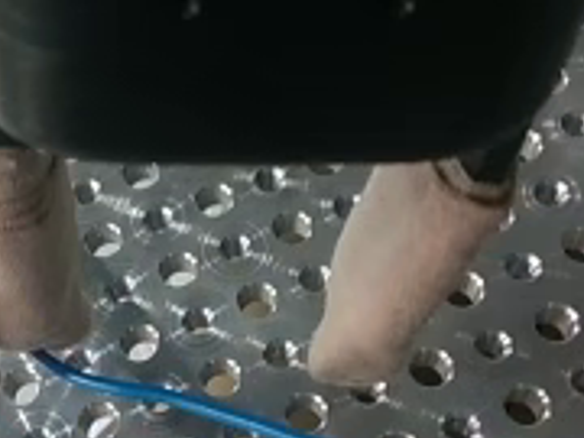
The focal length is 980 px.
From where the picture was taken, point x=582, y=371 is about 0.217 m away.
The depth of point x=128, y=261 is 0.228 m.
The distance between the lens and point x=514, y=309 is 0.222 m.
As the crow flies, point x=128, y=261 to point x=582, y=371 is 0.102 m.
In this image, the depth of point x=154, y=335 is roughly 0.221 m.
